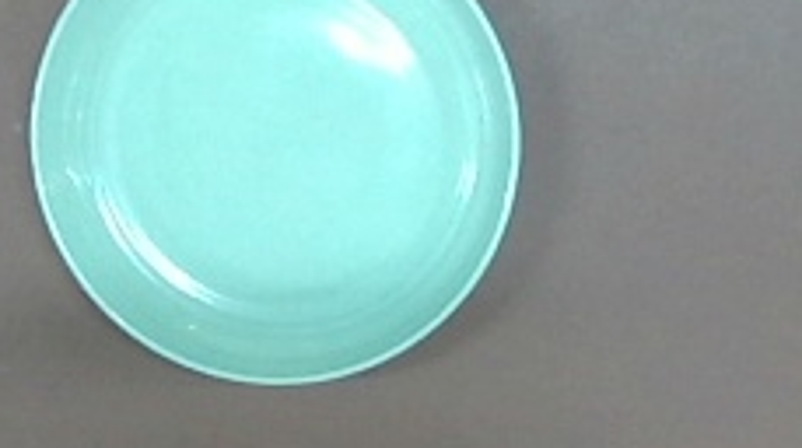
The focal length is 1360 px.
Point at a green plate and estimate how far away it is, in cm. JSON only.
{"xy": [274, 117], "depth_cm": 56.7}
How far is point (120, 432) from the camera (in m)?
0.59
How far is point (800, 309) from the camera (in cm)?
57.8
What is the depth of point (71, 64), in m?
0.55
